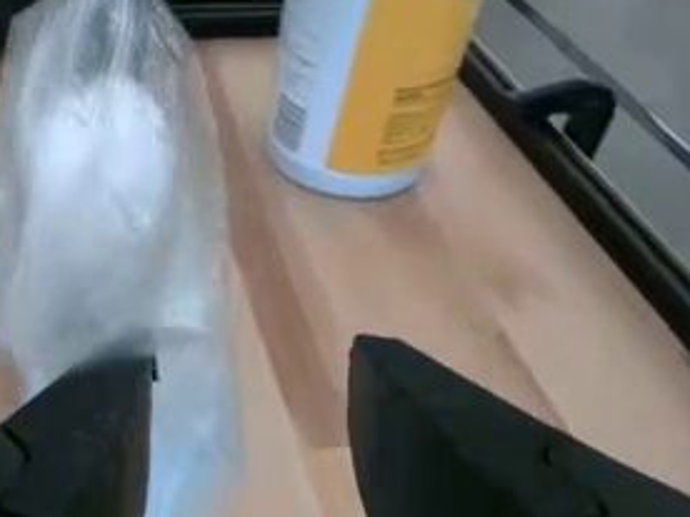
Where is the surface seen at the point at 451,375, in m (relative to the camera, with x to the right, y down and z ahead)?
(0.011, 0.013, 0.095)

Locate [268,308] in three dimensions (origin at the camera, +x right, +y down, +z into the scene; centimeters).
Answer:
(-4.2, 2.6, 43.5)

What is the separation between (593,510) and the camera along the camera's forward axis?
0.219ft

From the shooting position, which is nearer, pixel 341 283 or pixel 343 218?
pixel 341 283

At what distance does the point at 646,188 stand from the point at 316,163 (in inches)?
77.48

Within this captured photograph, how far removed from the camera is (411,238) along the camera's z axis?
1.651ft

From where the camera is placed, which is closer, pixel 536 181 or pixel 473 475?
pixel 473 475

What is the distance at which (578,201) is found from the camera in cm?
55.5

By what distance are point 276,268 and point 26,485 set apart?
396mm

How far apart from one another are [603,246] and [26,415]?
0.49 metres

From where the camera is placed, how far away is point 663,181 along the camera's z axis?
7.721ft

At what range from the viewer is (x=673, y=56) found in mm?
2946

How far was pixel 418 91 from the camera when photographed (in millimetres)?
475

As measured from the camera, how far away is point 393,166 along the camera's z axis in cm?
50.8

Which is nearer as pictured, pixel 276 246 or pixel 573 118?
pixel 276 246

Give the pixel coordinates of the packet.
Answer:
(106, 178)

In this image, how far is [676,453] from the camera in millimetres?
426

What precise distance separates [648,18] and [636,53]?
12.42 inches
